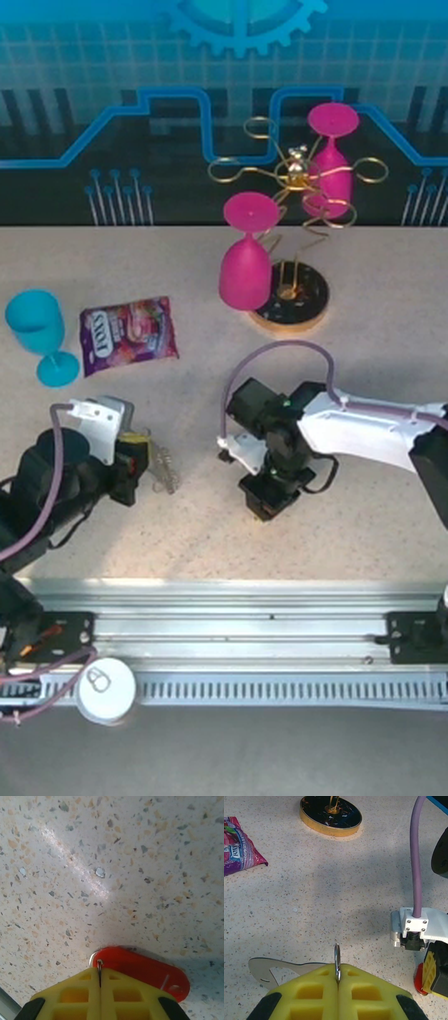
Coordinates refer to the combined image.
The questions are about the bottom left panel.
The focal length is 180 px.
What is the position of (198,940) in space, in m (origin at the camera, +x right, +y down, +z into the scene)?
(0.037, 0.014, 0.081)

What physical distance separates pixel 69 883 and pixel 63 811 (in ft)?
0.101

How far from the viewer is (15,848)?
8.6cm

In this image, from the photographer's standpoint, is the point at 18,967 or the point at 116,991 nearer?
the point at 116,991

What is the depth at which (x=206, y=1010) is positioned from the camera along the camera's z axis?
95 millimetres

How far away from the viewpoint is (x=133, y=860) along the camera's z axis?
7.5 cm

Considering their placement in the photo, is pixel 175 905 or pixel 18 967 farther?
pixel 18 967

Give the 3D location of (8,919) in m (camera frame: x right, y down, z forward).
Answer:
(-0.062, 0.007, 0.105)

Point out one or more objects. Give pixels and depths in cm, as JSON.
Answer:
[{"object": "speckled stone-look counter", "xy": [87, 866], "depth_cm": 8.0}]

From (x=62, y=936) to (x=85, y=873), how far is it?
3.9 centimetres

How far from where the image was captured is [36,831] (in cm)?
8.0

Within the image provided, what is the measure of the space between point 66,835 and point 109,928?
0.154ft

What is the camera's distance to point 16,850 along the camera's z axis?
0.086 meters

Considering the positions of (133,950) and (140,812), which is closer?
(140,812)

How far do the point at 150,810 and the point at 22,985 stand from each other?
0.446ft

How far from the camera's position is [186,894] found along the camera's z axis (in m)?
0.075

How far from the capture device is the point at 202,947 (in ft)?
0.269

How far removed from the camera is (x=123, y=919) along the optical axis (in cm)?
8.6
